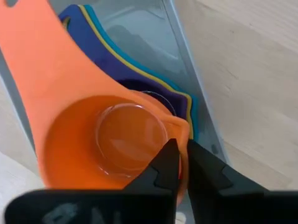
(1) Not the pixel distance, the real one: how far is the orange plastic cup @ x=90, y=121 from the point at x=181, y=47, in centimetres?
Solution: 10.3 cm
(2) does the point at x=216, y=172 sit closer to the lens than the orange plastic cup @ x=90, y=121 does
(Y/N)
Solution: Y
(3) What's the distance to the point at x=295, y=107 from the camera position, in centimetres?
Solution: 16.2 cm
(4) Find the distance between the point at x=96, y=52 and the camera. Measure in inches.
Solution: 5.3 in
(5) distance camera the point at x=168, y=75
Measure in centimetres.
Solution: 18.3 cm
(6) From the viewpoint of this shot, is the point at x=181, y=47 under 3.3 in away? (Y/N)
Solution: N
